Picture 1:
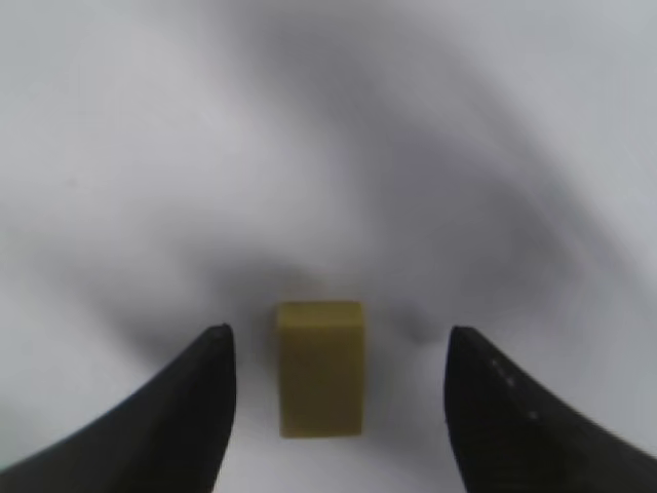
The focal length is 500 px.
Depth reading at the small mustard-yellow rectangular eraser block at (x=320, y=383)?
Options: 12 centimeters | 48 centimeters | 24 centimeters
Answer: 12 centimeters
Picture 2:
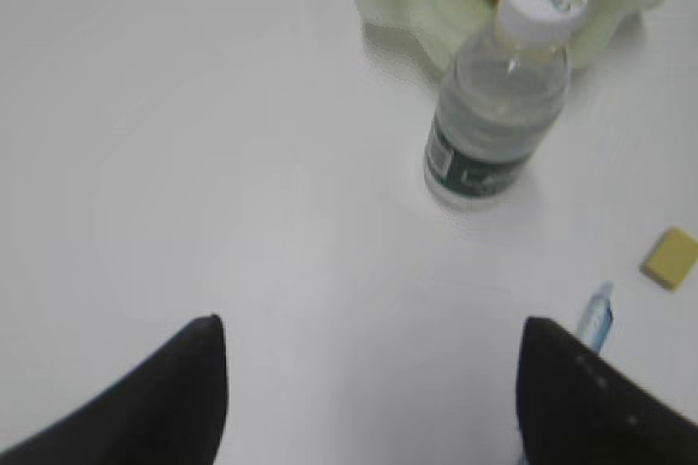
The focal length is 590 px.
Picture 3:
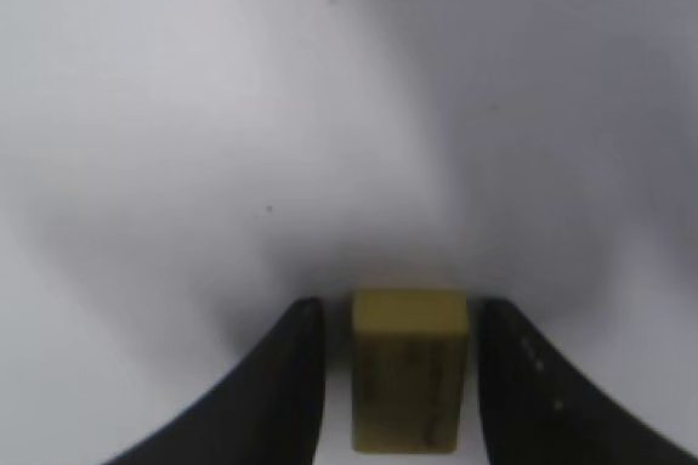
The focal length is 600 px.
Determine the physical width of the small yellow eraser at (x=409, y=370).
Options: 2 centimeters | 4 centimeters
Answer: 2 centimeters
